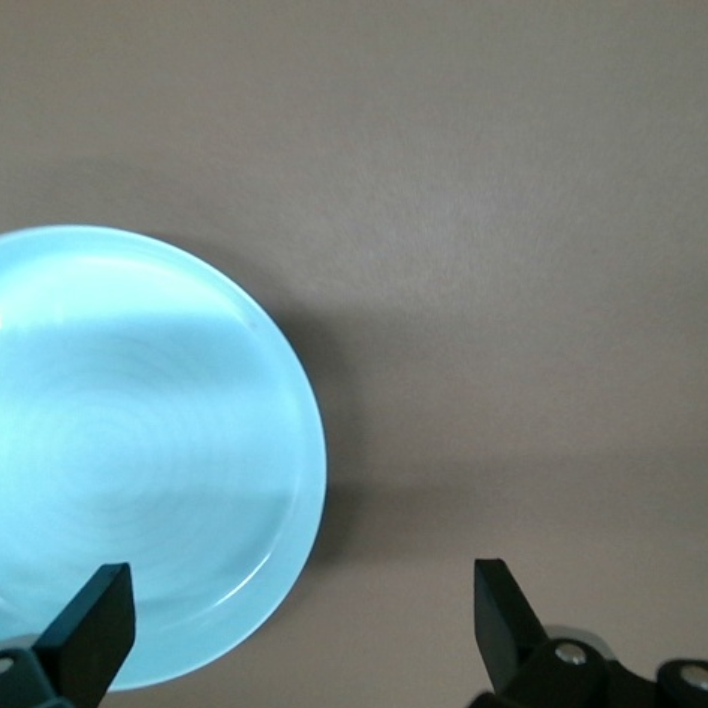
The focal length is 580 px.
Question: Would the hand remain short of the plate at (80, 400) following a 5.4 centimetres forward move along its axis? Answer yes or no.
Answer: Yes

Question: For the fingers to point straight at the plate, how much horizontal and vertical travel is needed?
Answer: 9.7 centimetres left and 3.5 centimetres up

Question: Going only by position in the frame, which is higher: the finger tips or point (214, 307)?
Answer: Point (214, 307)

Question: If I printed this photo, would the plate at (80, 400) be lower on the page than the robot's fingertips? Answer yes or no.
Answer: No

